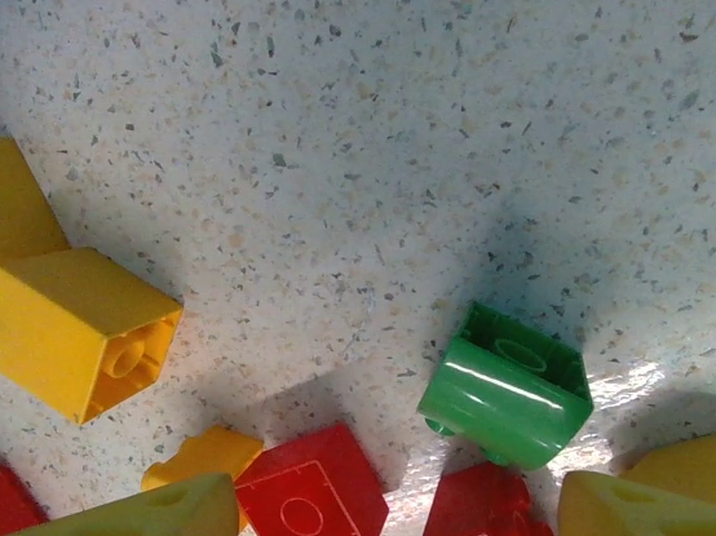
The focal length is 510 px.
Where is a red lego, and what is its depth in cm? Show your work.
Pixel: (314, 505)
Opposite edges: (254, 526), (378, 479)
Span in pixels = √((378 - 254)² + (526 - 479)²) = 133 px
Actual span ≈ 3.7 cm
Depth = focal length × actual span / span in pixels = 510 × 3.7 / 133 = 14.2 cm
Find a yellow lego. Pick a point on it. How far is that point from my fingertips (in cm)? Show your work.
Where the fingertips would meet: pixel (397, 499), depth ≈ 9.3 cm
Yellow lego: pixel (73, 326), depth ≈ 13.0 cm
Forward = object depth - fingertip depth = 13.0 - 9.3 = 3.7 cm
Right of the fingertips ≈ -8.3 cm
Down from the fingertips ≈ -3.1 cm
Distance = √(forward² + right² + down²) = √(3.7² + (-8.3)² + (-3.1)²) = 9.6 cm
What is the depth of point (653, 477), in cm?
12.1
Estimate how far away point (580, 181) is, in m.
0.118
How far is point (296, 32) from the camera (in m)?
0.127
